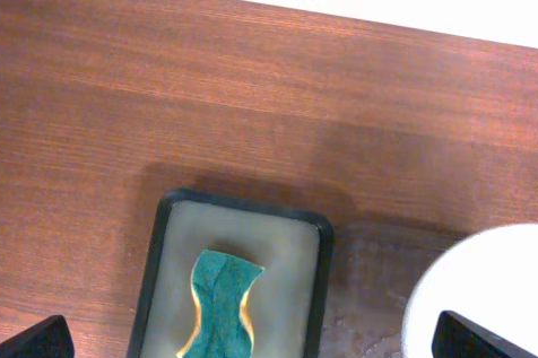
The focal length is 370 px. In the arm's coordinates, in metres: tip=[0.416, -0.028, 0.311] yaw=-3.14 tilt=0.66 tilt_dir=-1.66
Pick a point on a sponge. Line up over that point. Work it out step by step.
Sponge: pixel (217, 349)
Spot straight below the gripper: (233, 291)
Offset right in the picture ≈ -0.014 m
Offset up in the picture ≈ -0.058 m
Picture right, in the arm's axes = (cos(yaw), sin(yaw)) = (cos(-3.14), sin(-3.14)) = (-1.000, -0.002)
Picture up, in the arm's axes = (-sin(yaw), cos(yaw)) = (0.002, -1.000)
Move = offset right × picture right + offset up × picture up = -0.014 × (-1.000, -0.002) + (-0.058) × (0.002, -1.000) = (0.014, 0.058) m
New position = tip + move = (0.416, -0.028) + (0.014, 0.058) = (0.430, 0.030) m
Length of the move = √(0.014² + 0.058²) = 0.060 m
Lined up before moving (within 0.02 m)? 0.060 ≥ 0.02, so no
